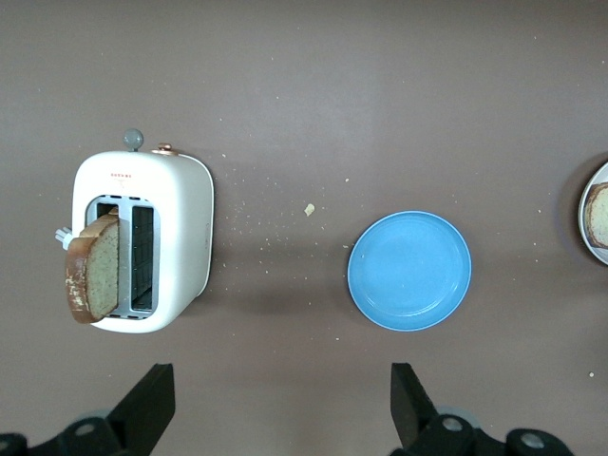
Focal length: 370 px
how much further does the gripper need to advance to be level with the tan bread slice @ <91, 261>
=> I'd say 21cm.
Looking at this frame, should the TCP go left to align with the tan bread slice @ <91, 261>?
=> Yes.
